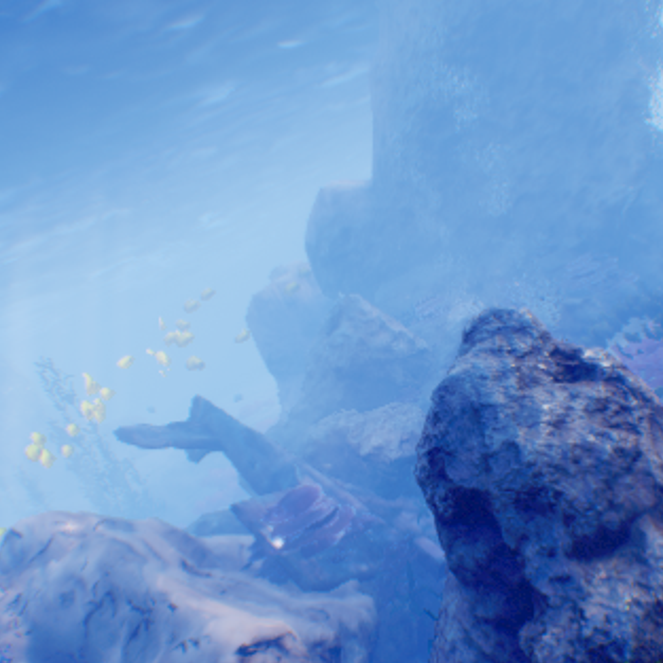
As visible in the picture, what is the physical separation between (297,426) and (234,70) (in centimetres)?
1163

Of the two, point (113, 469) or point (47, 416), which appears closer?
point (113, 469)

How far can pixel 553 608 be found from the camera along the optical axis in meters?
4.31

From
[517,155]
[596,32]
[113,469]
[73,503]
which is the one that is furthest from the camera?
[73,503]

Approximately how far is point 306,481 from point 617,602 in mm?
10638

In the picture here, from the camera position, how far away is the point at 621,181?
19.0 m

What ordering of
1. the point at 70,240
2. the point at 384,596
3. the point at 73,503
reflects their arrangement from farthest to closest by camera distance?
1. the point at 73,503
2. the point at 70,240
3. the point at 384,596

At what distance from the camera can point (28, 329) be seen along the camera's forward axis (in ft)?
215

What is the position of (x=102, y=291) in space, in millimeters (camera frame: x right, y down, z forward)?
(-19493, -3152, 62499)

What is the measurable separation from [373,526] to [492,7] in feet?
49.2

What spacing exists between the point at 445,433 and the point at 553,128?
686 inches

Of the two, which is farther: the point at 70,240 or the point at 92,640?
the point at 70,240

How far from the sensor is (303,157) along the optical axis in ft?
140

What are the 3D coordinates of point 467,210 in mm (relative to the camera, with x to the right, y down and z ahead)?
(4475, -3803, 21863)

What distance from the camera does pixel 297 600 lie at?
1011cm

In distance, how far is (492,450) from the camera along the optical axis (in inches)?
197

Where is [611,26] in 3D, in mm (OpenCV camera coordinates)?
(7628, -8151, 18291)

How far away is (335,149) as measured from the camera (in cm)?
4472

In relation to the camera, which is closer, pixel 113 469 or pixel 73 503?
pixel 113 469

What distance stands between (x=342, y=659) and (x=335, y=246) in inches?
638

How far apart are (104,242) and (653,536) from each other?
132ft

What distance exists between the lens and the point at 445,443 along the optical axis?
5.37 meters

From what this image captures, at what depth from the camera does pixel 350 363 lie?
61.1 ft
